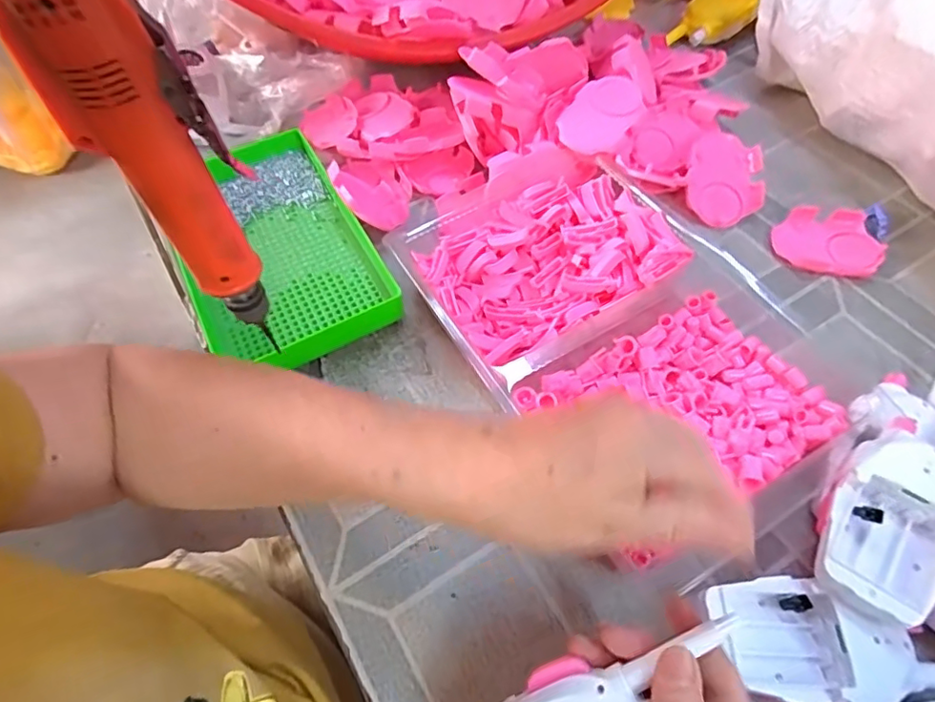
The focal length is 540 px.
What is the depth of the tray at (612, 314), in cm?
41.1
